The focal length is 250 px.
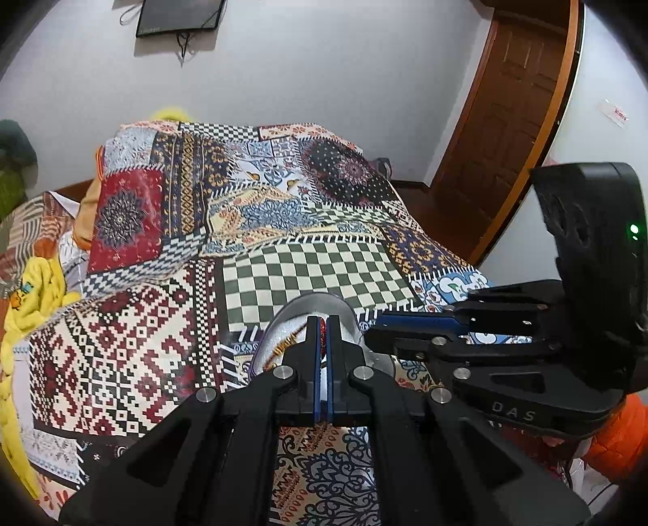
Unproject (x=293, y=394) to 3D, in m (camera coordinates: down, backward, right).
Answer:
(0.043, -0.072, -0.010)

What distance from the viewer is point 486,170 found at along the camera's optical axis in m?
1.46

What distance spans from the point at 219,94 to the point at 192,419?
135.1 cm

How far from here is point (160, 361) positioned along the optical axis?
15.1 cm

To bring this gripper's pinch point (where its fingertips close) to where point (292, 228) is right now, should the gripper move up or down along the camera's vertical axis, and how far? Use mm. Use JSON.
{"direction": "up", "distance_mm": 76}

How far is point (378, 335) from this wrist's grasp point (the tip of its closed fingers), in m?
0.03

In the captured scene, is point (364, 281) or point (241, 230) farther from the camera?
point (241, 230)

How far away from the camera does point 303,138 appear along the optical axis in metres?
0.65

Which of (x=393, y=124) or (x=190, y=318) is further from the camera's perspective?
(x=393, y=124)

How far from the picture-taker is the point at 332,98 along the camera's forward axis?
4.055 feet

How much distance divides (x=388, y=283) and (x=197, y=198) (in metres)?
0.38

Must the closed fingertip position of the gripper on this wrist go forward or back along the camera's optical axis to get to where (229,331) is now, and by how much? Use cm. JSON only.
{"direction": "forward", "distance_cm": 5.4}

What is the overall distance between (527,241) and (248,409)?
1.29 m

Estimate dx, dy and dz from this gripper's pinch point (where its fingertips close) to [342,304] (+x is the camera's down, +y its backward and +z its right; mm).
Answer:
(1, -70, 14)

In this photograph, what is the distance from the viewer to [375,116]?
143.3 cm

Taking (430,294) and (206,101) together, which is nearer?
(430,294)

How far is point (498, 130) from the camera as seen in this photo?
1.28 metres

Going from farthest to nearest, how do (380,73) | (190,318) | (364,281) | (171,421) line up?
(380,73)
(364,281)
(190,318)
(171,421)

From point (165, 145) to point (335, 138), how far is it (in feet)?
1.61

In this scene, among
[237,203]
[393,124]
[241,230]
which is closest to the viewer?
[241,230]

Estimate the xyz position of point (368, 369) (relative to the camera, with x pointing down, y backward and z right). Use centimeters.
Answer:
(3.7, -7.8, 1.5)

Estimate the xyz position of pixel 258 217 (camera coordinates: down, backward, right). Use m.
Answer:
(-0.069, -0.381, -0.105)

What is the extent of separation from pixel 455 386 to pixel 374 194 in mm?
598

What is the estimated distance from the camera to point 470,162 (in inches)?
62.21

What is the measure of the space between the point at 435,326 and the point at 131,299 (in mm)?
243

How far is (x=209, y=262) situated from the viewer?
23.1 cm

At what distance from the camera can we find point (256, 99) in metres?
1.06
